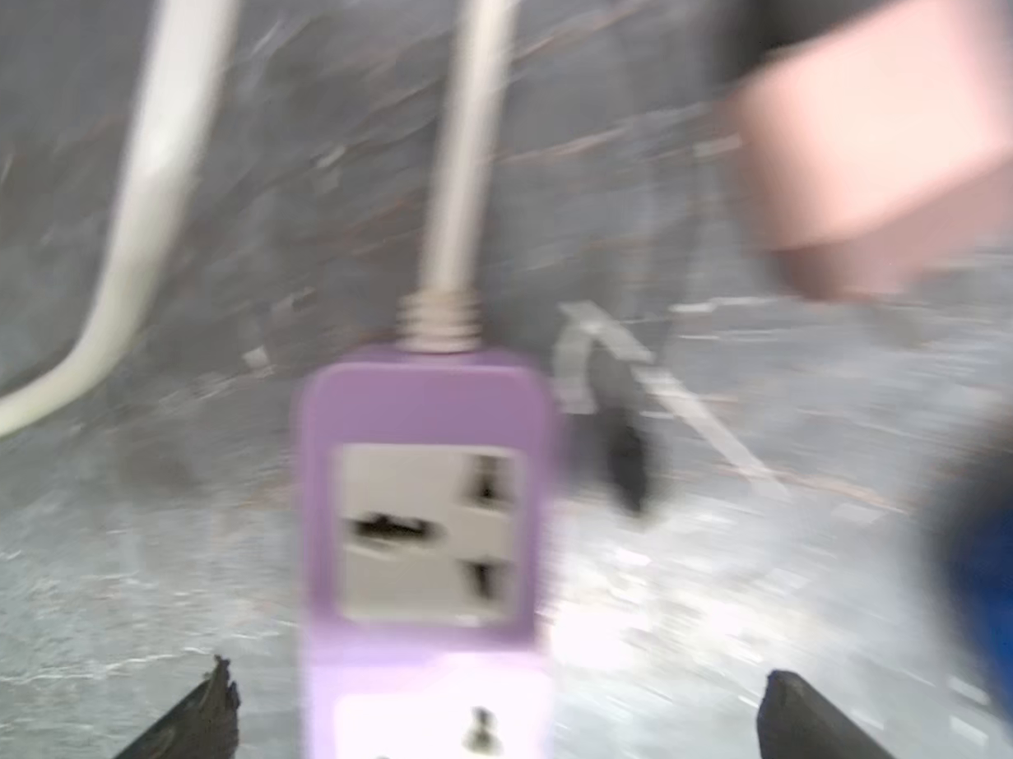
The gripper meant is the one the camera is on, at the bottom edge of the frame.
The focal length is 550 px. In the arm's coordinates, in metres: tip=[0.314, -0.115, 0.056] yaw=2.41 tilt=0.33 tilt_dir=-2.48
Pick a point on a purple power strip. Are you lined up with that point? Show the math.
Purple power strip: pixel (423, 528)
Spot straight below the gripper: (492, 645)
Gap right in the picture ≈ -0.014 m
Gap up in the picture ≈ 0.024 m
Picture right, in the arm's axes = (cos(yaw), sin(yaw)) = (cos(2.41), sin(2.41)) = (-0.744, 0.668)
Picture up, in the arm's axes = (-sin(yaw), cos(yaw)) = (-0.668, -0.744)
Move = gap right × picture right + gap up × picture up = -0.014 × (-0.744, 0.668) + 0.024 × (-0.668, -0.744) = (-0.006, -0.027) m
Goal = tip + move = (0.314, -0.115) + (-0.006, -0.027) = (0.308, -0.142) m
Distance to move = √((-0.006)² + (-0.027)²) = 0.028 m
Lined up (within 0.02 m)? 0.028 ≥ 0.02, so no
